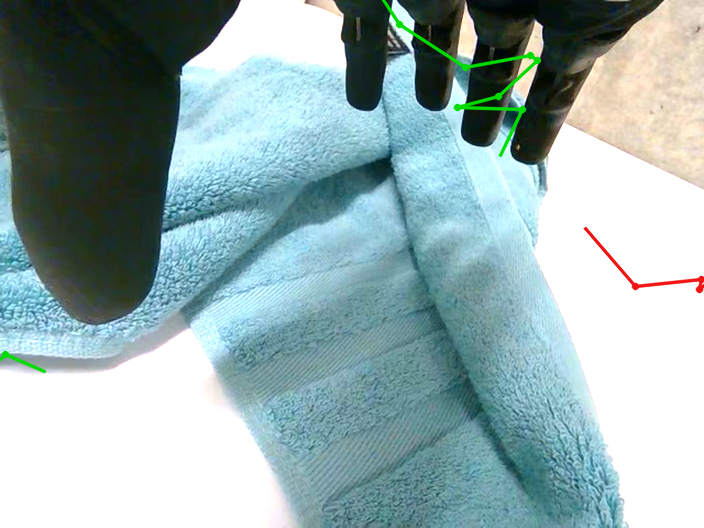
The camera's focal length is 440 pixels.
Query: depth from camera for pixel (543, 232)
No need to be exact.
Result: Relative to the camera, pixel (543, 232) sits at a depth of 33cm.
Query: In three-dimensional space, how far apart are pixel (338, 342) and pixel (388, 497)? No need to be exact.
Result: From pixel (338, 342) to pixel (388, 497) it is 6cm.
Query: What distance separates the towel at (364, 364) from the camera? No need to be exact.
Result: From the viewpoint of this photo, the towel at (364, 364) is 17cm away.
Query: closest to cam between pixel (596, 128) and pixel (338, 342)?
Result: In the depth comparison of pixel (596, 128) and pixel (338, 342), the closer one is pixel (338, 342).
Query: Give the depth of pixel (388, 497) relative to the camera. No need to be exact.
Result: Pixel (388, 497) has a depth from the camera of 13cm.
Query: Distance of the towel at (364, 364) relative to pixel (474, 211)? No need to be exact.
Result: As the crow flies, pixel (474, 211) to the towel at (364, 364) is 9cm.
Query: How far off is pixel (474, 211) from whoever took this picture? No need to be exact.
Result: In this image, the depth of pixel (474, 211) is roughly 20cm.
